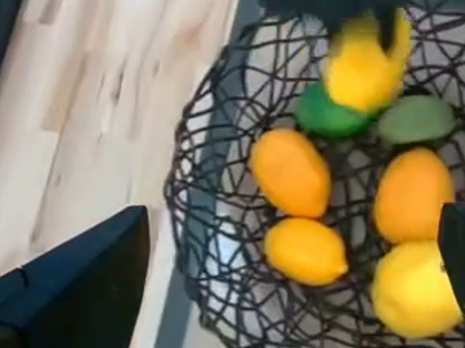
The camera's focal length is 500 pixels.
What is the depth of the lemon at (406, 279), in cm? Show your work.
Actual span ≈ 6.4 cm
Opposite edges: (394, 247), (427, 336)
Apparent span = √((427 - 394)² + (336 - 247)²) = 95 px
Depth = focal length · actual span / apparent span = 500 · 6.4 / 95 = 33.7 cm
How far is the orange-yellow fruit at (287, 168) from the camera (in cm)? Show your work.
Actual span ≈ 8.1 cm
Opposite edges: (261, 135), (322, 214)
Apparent span = √((322 - 261)² + (214 - 135)²) = 100 px
Depth = focal length · actual span / apparent span = 500 · 8.1 / 100 = 40.5 cm
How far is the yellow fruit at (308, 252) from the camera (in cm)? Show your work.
Actual span ≈ 6.8 cm
Opposite edges: (267, 231), (346, 271)
Apparent span = √((346 - 267)² + (271 - 231)²) = 89 px
Depth = focal length · actual span / apparent span = 500 · 6.8 / 89 = 38.2 cm
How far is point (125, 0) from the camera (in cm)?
53.6
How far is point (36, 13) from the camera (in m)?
0.557
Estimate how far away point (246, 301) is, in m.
0.436
